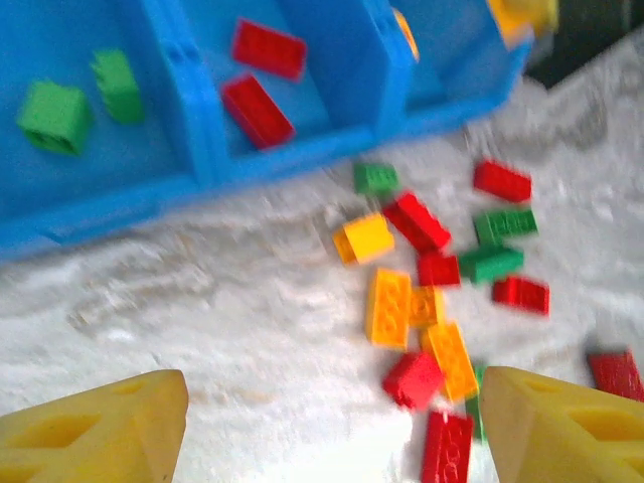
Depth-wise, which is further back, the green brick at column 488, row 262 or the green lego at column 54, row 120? the green brick
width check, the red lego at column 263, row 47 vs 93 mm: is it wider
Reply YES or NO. NO
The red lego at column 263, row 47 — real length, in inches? around 3 in
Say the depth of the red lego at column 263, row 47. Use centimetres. around 36 cm
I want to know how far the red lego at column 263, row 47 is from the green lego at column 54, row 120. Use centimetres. around 19 cm
